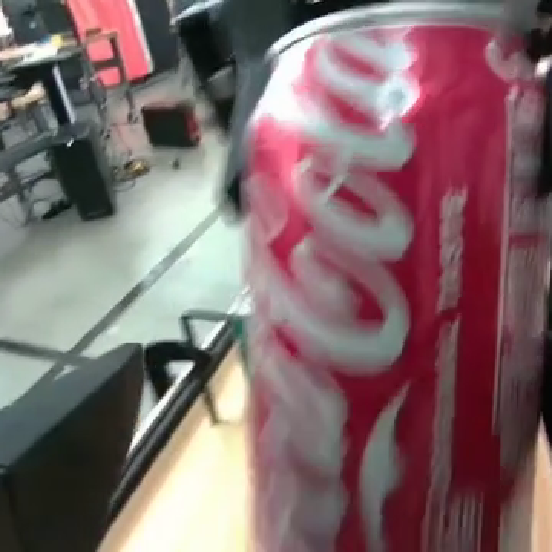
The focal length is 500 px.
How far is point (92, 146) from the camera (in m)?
3.326
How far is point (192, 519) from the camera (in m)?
0.450
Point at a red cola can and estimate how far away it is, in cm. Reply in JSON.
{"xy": [399, 221], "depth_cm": 7.7}
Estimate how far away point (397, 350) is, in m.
0.079
